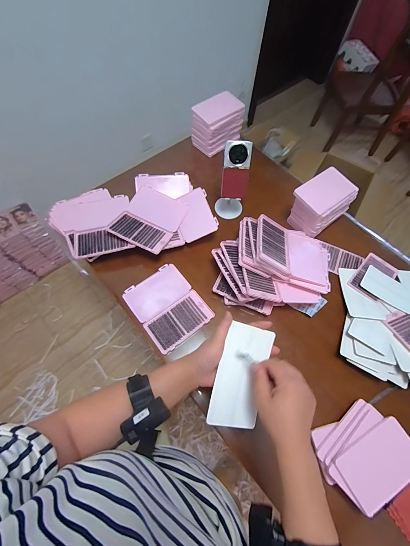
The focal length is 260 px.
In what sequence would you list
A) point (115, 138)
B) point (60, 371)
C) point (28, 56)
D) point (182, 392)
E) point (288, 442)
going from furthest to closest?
1. point (115, 138)
2. point (60, 371)
3. point (28, 56)
4. point (182, 392)
5. point (288, 442)

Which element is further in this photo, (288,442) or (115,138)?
(115,138)

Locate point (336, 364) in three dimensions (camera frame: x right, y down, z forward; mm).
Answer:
(357, 247, 701)

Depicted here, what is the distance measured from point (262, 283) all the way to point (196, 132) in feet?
2.142

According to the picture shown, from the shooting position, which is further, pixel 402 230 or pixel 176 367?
pixel 402 230

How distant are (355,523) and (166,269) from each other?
2.518ft

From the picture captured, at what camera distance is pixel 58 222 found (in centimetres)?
83.9

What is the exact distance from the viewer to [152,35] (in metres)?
1.441

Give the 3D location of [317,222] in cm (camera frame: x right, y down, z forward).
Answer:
(35.0, -15.7, 80.3)

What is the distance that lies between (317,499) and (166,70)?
2.083 metres

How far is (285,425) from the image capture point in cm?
36.6

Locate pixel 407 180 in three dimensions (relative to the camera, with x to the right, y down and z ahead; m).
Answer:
(1.754, -0.800, 2.236)

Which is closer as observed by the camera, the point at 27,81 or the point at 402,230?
the point at 27,81

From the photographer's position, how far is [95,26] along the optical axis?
122.0 centimetres

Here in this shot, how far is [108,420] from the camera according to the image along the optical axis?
386 mm

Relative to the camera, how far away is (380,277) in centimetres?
81.8

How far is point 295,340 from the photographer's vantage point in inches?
28.69

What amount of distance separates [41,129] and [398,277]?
166.9cm

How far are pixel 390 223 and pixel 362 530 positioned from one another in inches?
73.56

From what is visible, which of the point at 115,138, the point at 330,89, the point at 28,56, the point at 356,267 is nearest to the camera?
the point at 356,267

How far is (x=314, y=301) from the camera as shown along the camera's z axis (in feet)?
2.411

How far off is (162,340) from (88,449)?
1.175ft

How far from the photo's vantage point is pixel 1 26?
0.881m
